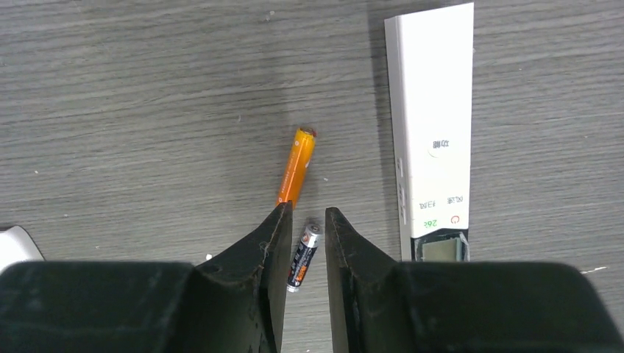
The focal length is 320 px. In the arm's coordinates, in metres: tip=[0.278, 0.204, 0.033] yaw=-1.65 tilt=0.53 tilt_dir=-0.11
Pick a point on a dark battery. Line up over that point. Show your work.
Dark battery: at (302, 257)
Where the gripper would land: (307, 194)
Offset right in the picture ~ -0.003 m
Offset up in the picture ~ -0.034 m
Picture right, in the arm's axes = (cos(yaw), sin(yaw)) = (cos(-1.65), sin(-1.65)) = (-0.079, -0.997)
Picture up, in the arm's axes = (-sin(yaw), cos(yaw)) = (0.997, -0.079)
Move = offset right * picture right + offset up * picture up = -0.003 * (-0.079, -0.997) + (-0.034) * (0.997, -0.079) = (-0.034, 0.006) m
New position = tip + move = (0.278, 0.204) + (-0.034, 0.006) = (0.244, 0.210) m
Length of the move = sqrt((-0.034)**2 + 0.006**2) = 0.035 m
Lined up to begin with (within 0.02 m)? 0.035 >= 0.02, so no
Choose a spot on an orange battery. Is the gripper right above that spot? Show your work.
Orange battery: at (295, 167)
Where the gripper would land: (307, 194)
Offset right in the picture ~ -0.005 m
Offset up in the picture ~ 0.019 m
Picture right, in the arm's axes = (cos(yaw), sin(yaw)) = (cos(-1.65), sin(-1.65)) = (-0.079, -0.997)
Picture up, in the arm's axes = (-sin(yaw), cos(yaw)) = (0.997, -0.079)
Move = offset right * picture right + offset up * picture up = -0.005 * (-0.079, -0.997) + 0.019 * (0.997, -0.079) = (0.019, 0.003) m
New position = tip + move = (0.278, 0.204) + (0.019, 0.003) = (0.297, 0.207) m
Length of the move = sqrt(0.019**2 + 0.003**2) = 0.019 m
Lined up (within 0.02 m)? 0.019 < 0.02, so yes
